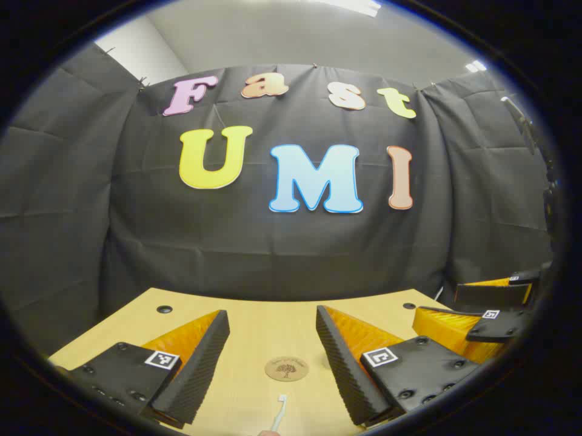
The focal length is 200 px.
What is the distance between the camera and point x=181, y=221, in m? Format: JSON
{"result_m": 0.766}

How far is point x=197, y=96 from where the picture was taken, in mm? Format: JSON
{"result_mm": 805}

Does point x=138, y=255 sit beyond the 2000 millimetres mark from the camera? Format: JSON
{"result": false}

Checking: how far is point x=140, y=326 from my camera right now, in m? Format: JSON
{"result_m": 0.371}

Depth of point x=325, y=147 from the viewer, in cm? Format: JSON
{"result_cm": 86.4}

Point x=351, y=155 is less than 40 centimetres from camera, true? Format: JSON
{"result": false}

